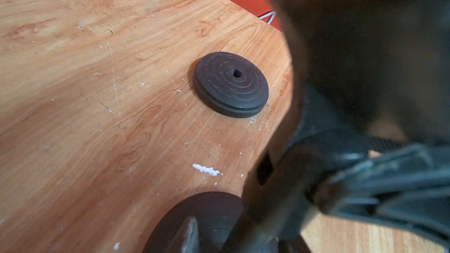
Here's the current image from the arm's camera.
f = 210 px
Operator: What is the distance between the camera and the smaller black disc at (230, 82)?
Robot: 28.6 centimetres
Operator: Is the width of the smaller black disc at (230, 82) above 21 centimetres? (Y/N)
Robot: N
